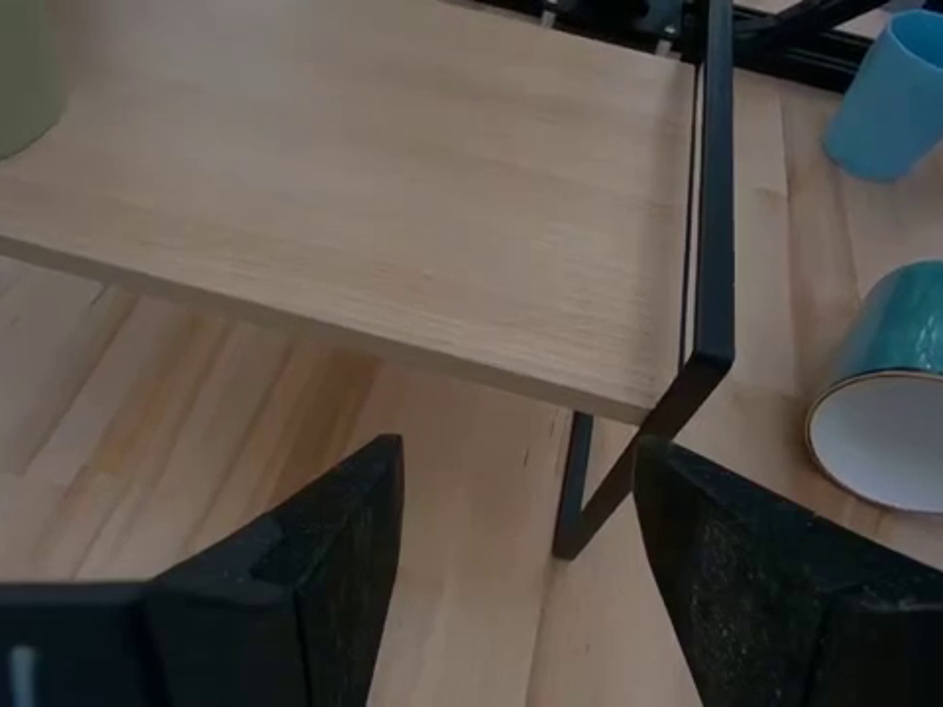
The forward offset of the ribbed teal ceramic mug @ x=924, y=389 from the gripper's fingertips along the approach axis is eighteen centimetres.
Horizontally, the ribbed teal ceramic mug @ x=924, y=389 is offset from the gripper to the right.
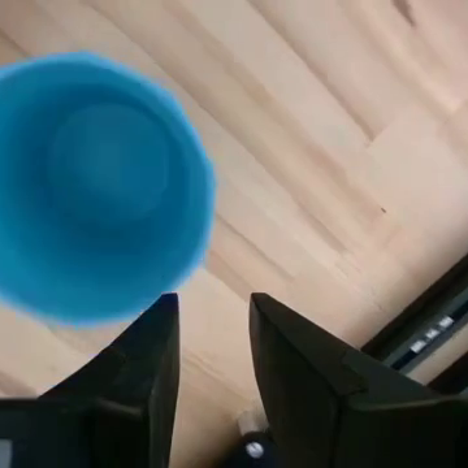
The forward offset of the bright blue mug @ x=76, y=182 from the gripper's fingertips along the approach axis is thirteen centimetres.
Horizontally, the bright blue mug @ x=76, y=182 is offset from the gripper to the left.
